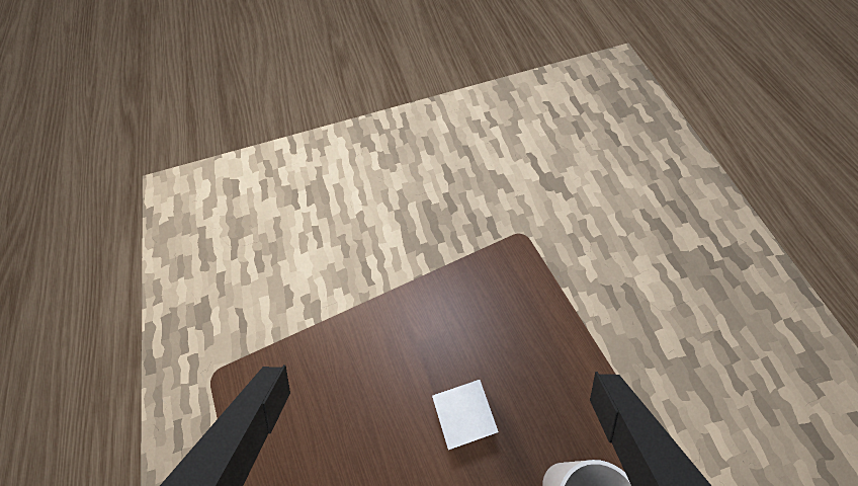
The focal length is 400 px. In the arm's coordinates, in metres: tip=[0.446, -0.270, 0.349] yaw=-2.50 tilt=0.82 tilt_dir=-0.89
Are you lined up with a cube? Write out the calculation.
Cube: at (464, 414)
Spot straight below the gripper: (448, 410)
Error right in the picture ~ 0.016 m
Error up in the picture ~ -0.003 m
Picture right, in the arm's axes = (cos(yaw), sin(yaw)) = (cos(-2.50), sin(-2.50)) = (-0.801, -0.598)
Picture up, in the arm's axes = (-sin(yaw), cos(yaw)) = (0.598, -0.801)
Move = error right * picture right + error up * picture up = 0.016 * (-0.801, -0.598) + (-0.003) * (0.598, -0.801) = (-0.015, -0.007) m
New position = tip + move = (0.446, -0.270) + (-0.015, -0.007) = (0.431, -0.277) m
Distance to move = sqrt((-0.015)**2 + (-0.007)**2) = 0.017 m
Lined up (within 0.02 m)? 0.017 < 0.02, so yes
